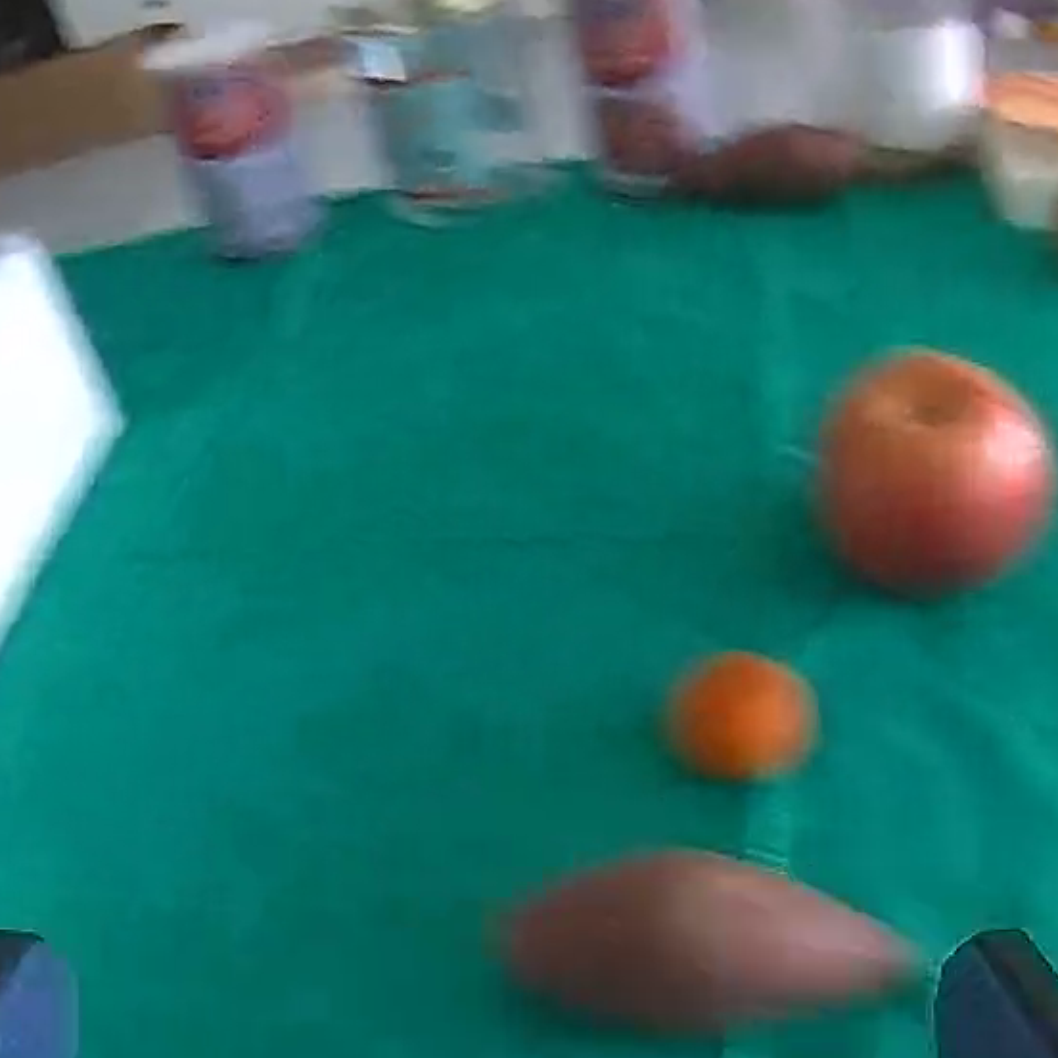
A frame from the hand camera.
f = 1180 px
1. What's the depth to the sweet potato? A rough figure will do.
0.23 m.
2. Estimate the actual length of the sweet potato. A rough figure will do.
0.09 m or so.
